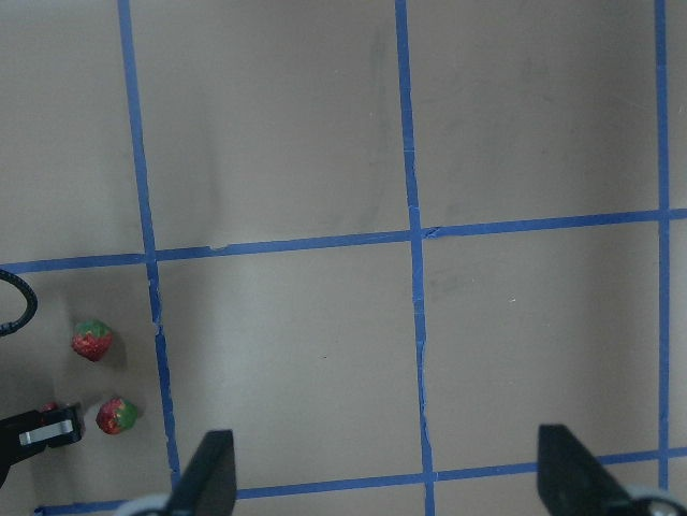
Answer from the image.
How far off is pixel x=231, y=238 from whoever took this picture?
455 mm.
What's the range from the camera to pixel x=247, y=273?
459 mm.
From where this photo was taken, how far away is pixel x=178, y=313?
460 mm.
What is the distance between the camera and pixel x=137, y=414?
468 mm.
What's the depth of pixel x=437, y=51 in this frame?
443 mm.
